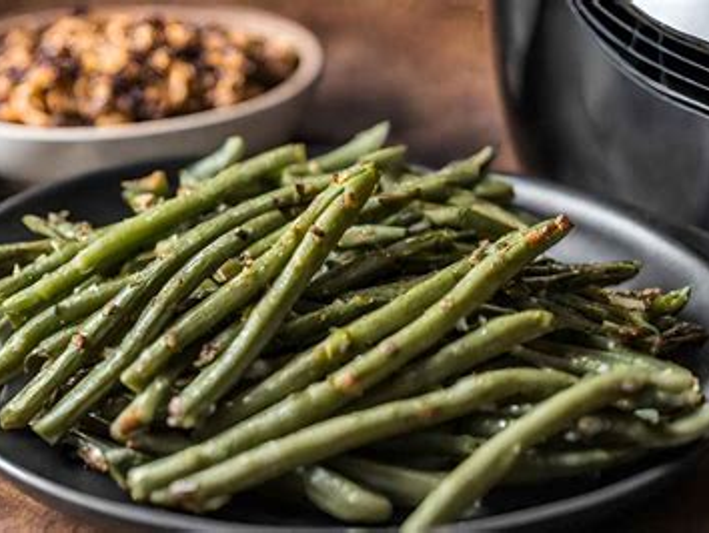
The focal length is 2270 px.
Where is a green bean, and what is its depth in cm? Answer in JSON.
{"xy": [363, 365], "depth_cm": 56.9}
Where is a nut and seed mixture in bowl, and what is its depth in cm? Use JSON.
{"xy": [121, 69], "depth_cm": 79.6}
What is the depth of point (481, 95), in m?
0.89
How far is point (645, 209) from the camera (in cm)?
71.6
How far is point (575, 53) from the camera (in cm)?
71.5
